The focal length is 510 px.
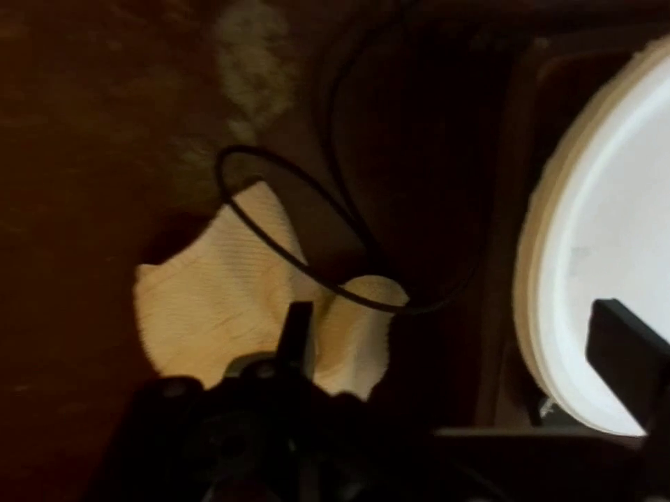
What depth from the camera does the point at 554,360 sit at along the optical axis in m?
0.289

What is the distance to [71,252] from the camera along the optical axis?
14.03 inches

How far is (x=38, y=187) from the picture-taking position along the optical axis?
13.05 inches

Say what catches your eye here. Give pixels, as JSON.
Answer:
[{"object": "black cable", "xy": [299, 259]}]

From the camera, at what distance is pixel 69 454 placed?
43.3 centimetres

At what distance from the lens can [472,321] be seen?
1.198ft

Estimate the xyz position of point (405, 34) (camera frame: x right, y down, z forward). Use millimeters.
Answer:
(49, -149, 350)

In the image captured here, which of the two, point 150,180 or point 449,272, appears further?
point 449,272

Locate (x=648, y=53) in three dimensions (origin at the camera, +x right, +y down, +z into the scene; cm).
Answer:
(15.6, -9.9, 24.9)

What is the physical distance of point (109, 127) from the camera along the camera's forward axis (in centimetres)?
32.6

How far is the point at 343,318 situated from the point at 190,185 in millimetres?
150

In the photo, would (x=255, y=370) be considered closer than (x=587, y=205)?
Yes

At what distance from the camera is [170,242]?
37.3cm

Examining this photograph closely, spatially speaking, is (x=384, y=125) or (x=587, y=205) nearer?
(x=587, y=205)

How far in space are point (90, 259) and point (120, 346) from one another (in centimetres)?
7.7

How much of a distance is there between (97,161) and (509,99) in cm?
25.4

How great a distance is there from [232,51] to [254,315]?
18.1 centimetres

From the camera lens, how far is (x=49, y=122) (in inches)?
12.44
